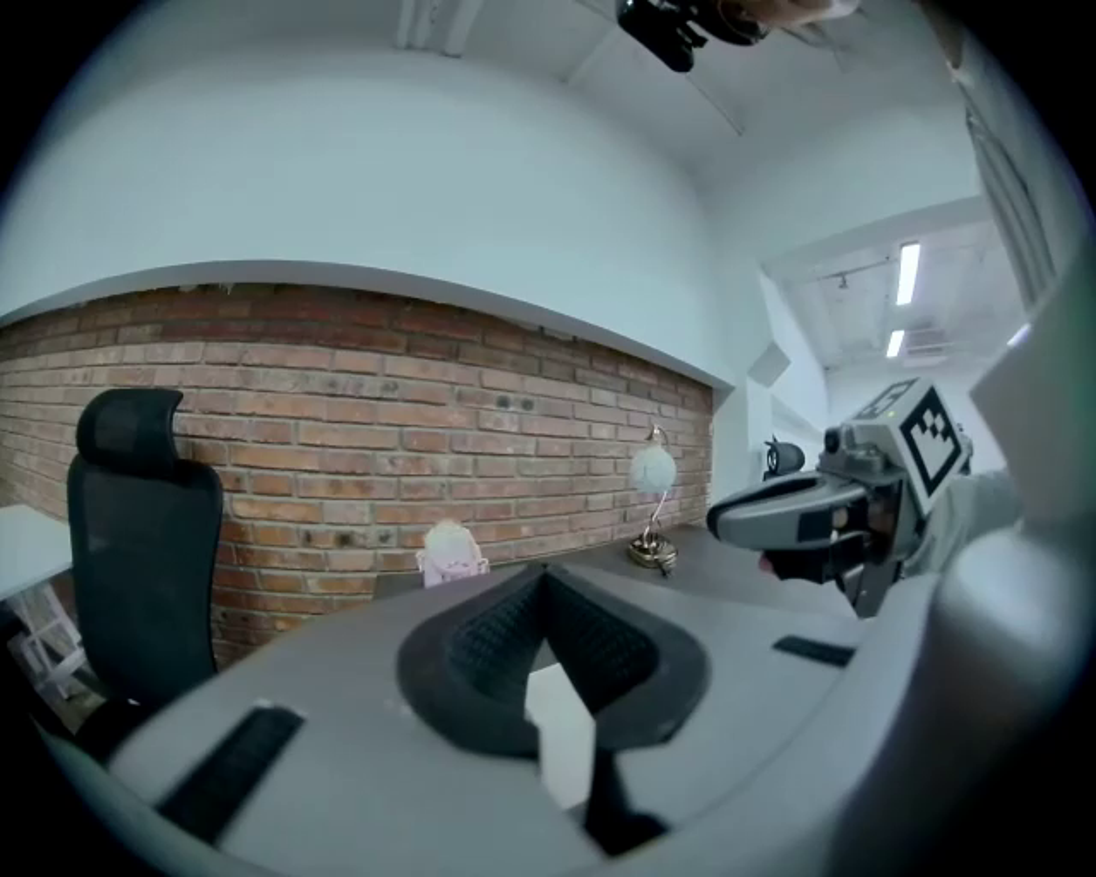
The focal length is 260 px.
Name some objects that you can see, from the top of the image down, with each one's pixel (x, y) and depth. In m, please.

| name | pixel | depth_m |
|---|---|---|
| gold table lamp | [653, 468] | 0.652 |
| pink plush toy | [449, 554] | 0.427 |

